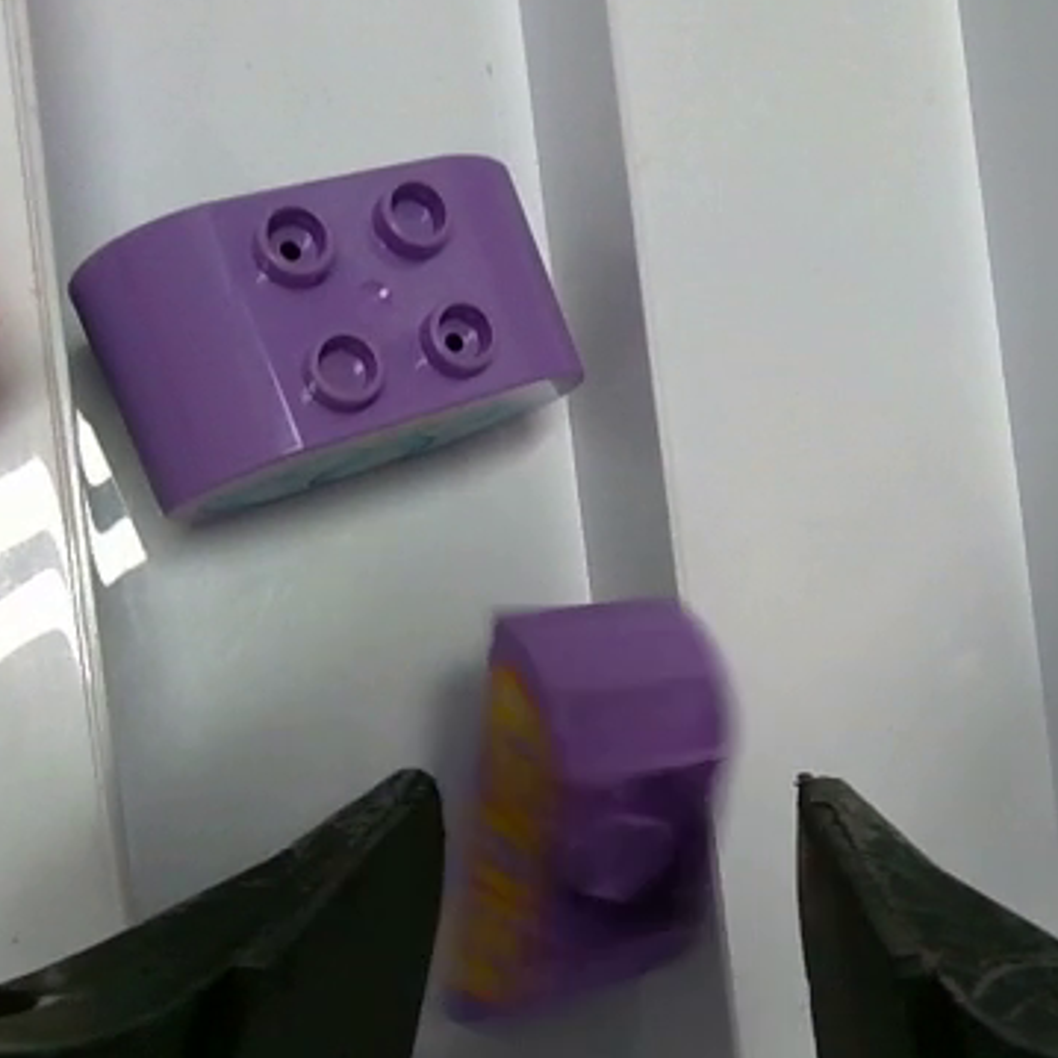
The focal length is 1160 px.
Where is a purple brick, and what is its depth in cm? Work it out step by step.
Position in the image: (299, 337)
Edges: (113, 391), (537, 257)
Span in the image = sqrt((537 - 113)**2 + (391 - 257)**2) = 445 px
Actual span ~ 5.9 cm
Depth = focal length * actual span / span in the image = 1160 * 5.9 / 445 = 15.4 cm
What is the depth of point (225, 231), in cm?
13.9
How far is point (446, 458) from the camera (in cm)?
19.0
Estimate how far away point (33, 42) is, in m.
0.164
